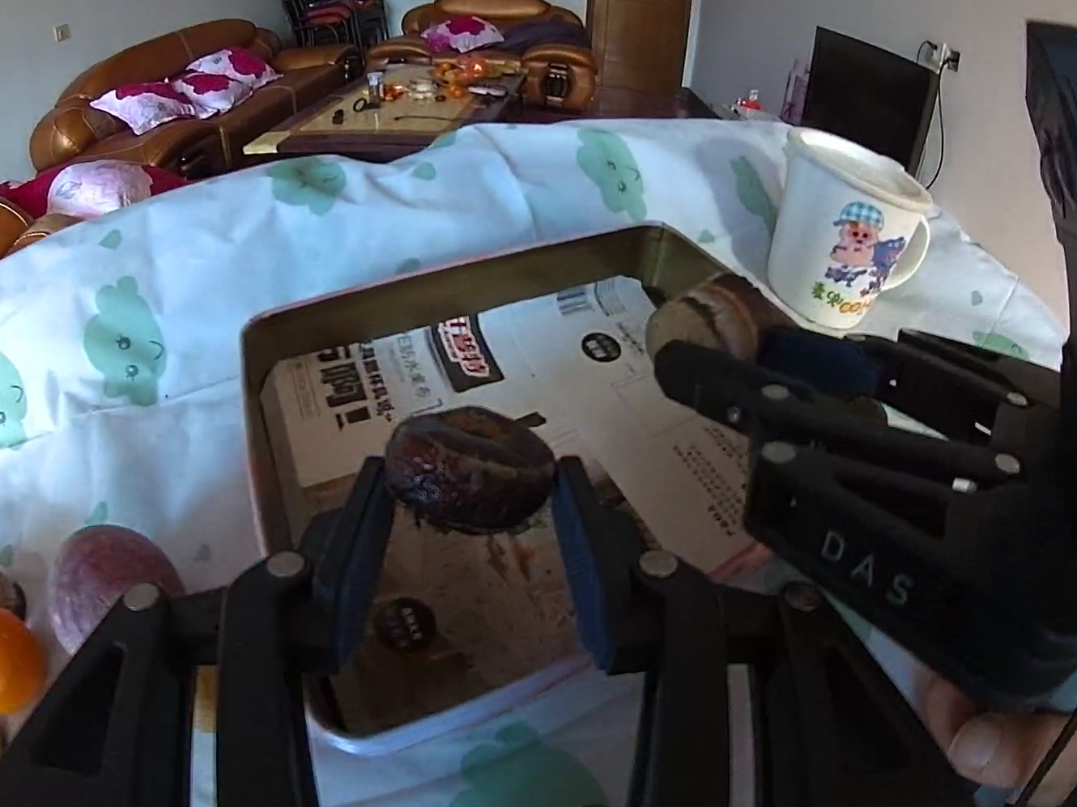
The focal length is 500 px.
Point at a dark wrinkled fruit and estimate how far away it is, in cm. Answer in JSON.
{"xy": [470, 466], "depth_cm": 9.4}
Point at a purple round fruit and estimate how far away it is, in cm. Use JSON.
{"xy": [108, 579], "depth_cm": 9.7}
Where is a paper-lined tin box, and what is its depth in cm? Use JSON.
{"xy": [406, 296], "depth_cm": 19.8}
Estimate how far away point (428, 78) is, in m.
1.913
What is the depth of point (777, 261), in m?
0.258
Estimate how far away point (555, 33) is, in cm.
294.5
